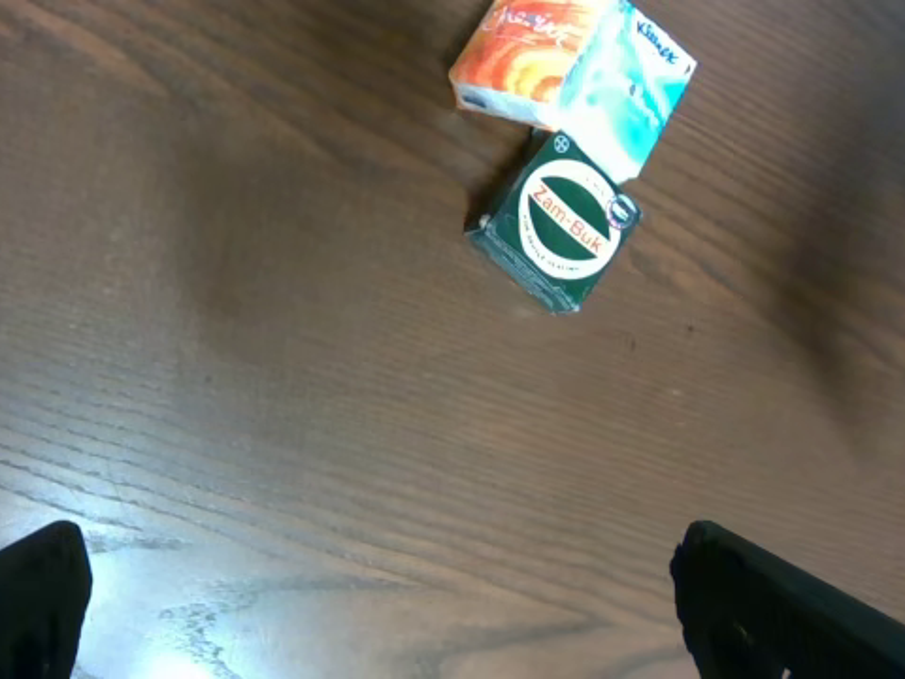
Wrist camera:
What's the minimum gripper opening that fits around the dark green box at (553, 229)? Use a full sentence.

The real-world width of the dark green box at (553, 229) is close to 6.1 cm.

Along the viewing direction, how far away is the dark green box at (553, 229)? Use a full sentence.

The dark green box at (553, 229) sits 28.5 cm from the camera.

